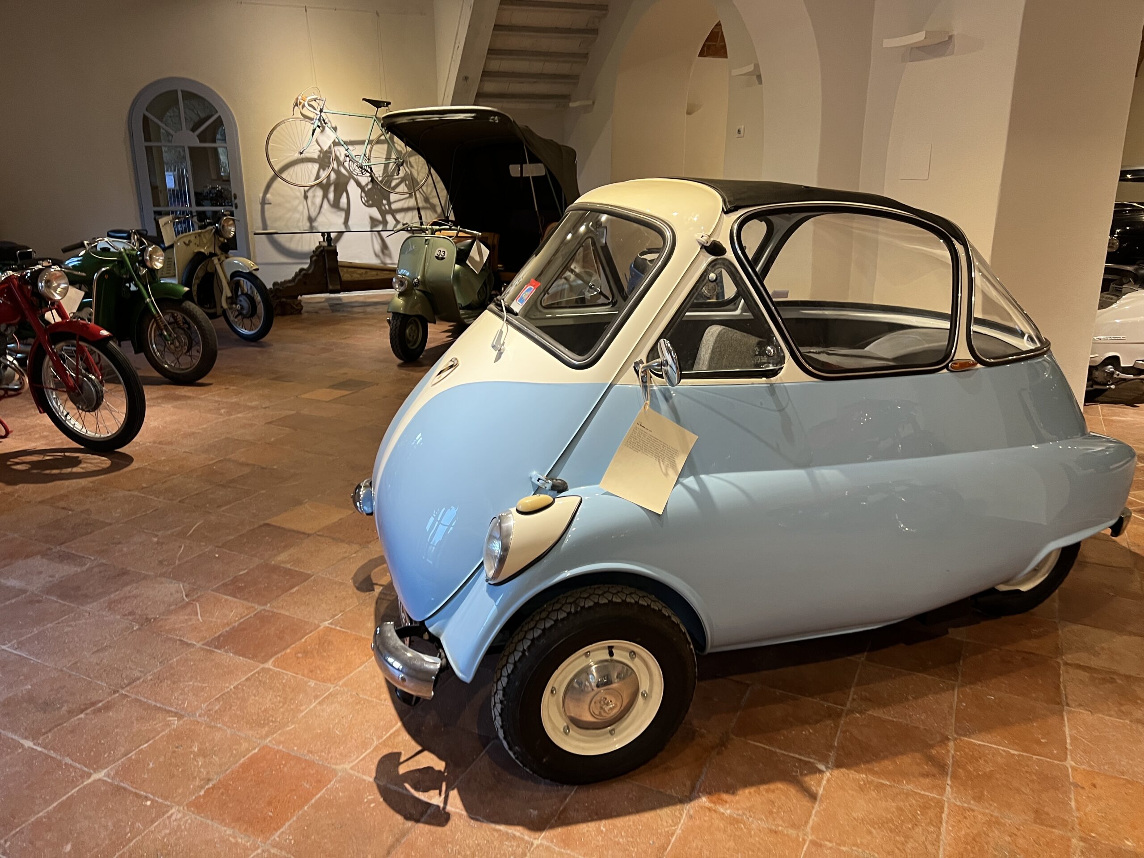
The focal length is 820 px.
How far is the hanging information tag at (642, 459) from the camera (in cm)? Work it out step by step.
Endpoints: (668, 418), (629, 501)
Real span ≈ 24.9 cm
Apparent span = √((668 - 629)² + (501 - 418)²) = 92 px
Depth = focal length × real span / apparent span = 820 × 24.9 / 92 = 221.9 cm
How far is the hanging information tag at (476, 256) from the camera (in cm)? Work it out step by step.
Endpoints: (483, 243), (472, 270)
Real span ≈ 25.1 cm
Apparent span = √((483 - 472)² + (270 - 243)²) = 29 px
Depth = focal length × real span / apparent span = 820 × 25.1 / 29 = 709.7 cm
